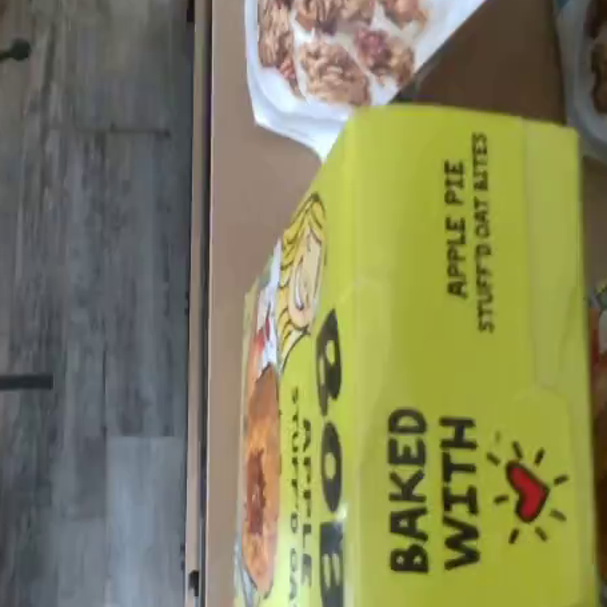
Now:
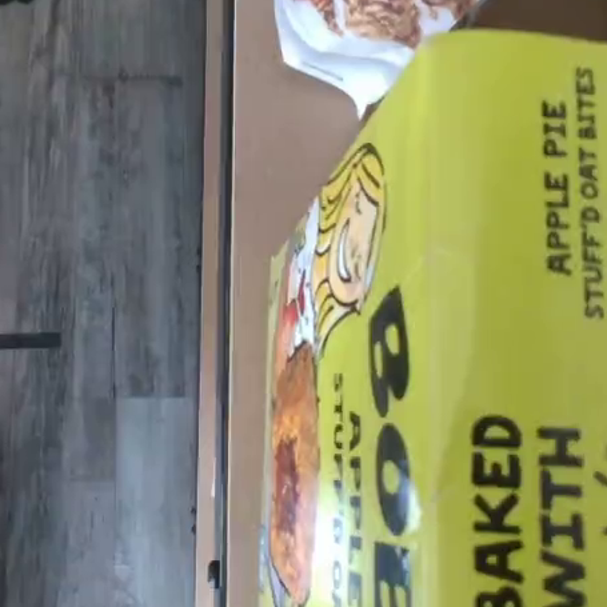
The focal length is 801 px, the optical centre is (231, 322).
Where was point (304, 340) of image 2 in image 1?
[269, 363]
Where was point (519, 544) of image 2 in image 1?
[425, 511]
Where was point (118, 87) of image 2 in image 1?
[109, 139]
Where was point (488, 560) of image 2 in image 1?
[401, 524]
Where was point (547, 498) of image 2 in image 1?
[447, 473]
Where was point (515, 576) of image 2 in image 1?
[422, 536]
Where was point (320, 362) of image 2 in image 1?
[281, 379]
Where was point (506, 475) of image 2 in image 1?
[414, 456]
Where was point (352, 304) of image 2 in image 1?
[305, 328]
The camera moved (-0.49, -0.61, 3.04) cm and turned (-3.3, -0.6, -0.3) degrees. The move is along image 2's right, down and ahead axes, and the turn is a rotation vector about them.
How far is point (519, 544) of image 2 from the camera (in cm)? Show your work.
Match in image 1: (425, 511)
Lens distortion: small
With the camera's turn undone = (425, 511) rotated by (3.3, 0.6, 0.3) degrees = (431, 464)
Parallax in x = 431 - 519 = -88 px
Pixels from centre = 431 - 231 = 200 px
Depth = (focal length · move right - pixels from centre · move ahead) / parallax = (801 · (-0.49) - 200 · 3.04) / (-88) = (-392.49 - 608) / (-88) = -1000.49 / (-88) = 11.4 cm
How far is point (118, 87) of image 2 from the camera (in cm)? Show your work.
Match in image 1: (109, 139)
Lens distortion: small
With the camera's turn undone = (109, 139) rotated by (3.3, 0.6, 0.3) degrees = (117, 89)
Parallax in y = 89 - 87 = 2 px, too small to triangulate
Estimated depth ≈ 105.7 cm
